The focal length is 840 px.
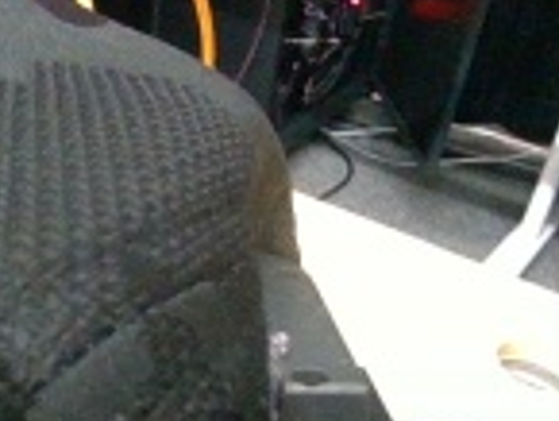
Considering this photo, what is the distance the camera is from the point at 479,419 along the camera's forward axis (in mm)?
470

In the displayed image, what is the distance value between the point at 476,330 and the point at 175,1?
1291mm

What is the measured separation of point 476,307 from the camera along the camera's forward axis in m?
0.57

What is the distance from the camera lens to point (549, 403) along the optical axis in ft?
1.61

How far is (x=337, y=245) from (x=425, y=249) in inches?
2.56

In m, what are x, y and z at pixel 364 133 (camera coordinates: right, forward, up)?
(0.211, 2.312, 0.199)

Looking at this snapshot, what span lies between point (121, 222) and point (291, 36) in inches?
78.04

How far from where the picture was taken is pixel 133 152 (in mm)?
87

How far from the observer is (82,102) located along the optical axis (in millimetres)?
91

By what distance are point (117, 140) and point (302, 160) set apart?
6.699 ft

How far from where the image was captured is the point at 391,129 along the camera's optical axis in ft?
7.54

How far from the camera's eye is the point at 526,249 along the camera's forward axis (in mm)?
1843

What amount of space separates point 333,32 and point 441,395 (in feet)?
5.77

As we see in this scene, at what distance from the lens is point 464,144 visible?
7.499 ft

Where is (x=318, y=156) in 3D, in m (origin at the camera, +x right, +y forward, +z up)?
(0.086, 2.153, 0.131)

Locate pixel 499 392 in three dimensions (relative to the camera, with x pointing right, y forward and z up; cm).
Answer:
(12.1, 49.3, -10.3)

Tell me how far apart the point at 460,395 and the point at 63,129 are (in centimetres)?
43.1

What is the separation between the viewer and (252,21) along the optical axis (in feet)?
5.56
